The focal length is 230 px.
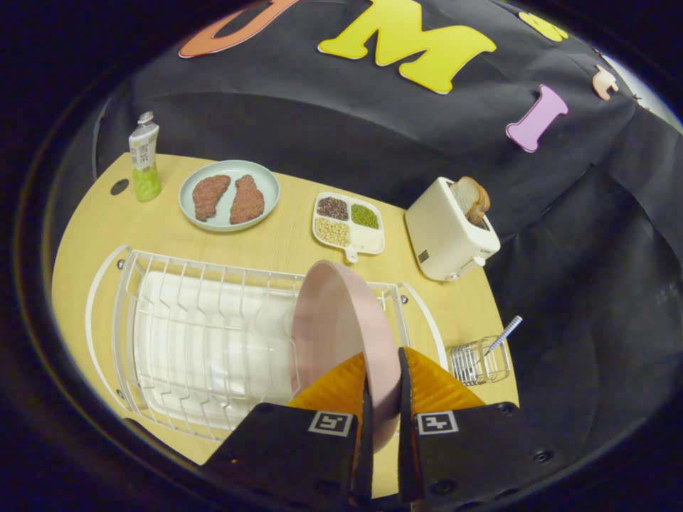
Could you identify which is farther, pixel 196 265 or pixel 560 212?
pixel 560 212

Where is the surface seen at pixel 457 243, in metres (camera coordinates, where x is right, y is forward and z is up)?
(0.215, 0.391, 0.028)

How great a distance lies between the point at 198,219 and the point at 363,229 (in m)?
0.347

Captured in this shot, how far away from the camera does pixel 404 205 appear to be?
2.230ft

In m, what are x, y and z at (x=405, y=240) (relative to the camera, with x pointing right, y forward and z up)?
(0.154, 0.543, 0.045)

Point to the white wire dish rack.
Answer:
[196, 342]

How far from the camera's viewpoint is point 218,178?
0.432 meters

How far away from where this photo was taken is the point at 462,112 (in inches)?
15.78

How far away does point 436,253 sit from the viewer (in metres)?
0.432

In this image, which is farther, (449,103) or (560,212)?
(560,212)

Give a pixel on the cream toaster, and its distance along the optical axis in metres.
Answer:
[449,232], 0.397 metres

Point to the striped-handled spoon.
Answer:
(506, 332)

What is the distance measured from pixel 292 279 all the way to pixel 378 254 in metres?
0.223

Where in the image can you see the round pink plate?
(339, 323)

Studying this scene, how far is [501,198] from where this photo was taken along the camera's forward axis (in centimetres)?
64.1

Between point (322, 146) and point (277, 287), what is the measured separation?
39.8cm

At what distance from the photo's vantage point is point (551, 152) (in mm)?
434

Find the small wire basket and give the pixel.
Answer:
(479, 362)

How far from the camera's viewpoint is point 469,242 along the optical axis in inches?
14.84

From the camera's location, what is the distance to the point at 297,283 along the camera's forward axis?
36.6 cm

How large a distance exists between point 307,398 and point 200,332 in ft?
0.851

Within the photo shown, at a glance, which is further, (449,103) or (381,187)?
(381,187)
